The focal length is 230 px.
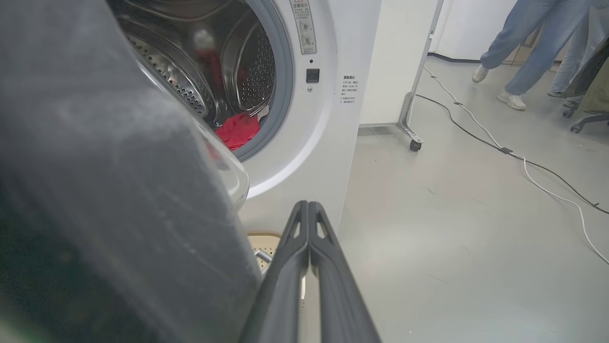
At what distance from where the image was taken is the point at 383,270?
2.025 ft

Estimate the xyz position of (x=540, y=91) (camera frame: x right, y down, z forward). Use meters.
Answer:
(2.127, -0.821, 2.056)

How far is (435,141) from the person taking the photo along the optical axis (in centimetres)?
119.6

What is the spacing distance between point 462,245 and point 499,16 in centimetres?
299.6

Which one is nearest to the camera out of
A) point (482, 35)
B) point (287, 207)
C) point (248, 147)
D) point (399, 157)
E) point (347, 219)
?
point (248, 147)

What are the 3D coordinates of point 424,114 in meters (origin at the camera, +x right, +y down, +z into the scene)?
(0.732, -0.421, 1.459)

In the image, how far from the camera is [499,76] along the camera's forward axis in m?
2.380

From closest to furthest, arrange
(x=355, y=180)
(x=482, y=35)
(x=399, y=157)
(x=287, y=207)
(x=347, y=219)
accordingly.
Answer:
(x=287, y=207), (x=347, y=219), (x=355, y=180), (x=399, y=157), (x=482, y=35)

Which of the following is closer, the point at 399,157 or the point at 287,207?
the point at 287,207

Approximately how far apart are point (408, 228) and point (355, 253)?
205 millimetres

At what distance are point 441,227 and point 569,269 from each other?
36.3 centimetres

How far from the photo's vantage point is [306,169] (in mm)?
467

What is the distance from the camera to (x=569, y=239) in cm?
72.6

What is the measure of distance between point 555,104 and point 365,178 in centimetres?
212.2

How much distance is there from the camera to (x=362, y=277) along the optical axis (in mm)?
597

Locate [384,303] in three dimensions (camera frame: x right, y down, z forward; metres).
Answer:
(0.181, 0.289, 0.549)

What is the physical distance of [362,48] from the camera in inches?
13.93

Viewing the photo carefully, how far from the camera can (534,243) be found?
71.1 cm

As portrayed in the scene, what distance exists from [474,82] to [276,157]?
8.000 feet

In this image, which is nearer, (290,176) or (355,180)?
(290,176)

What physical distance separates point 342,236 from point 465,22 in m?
2.911

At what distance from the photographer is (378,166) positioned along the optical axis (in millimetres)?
995

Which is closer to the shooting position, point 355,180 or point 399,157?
point 355,180
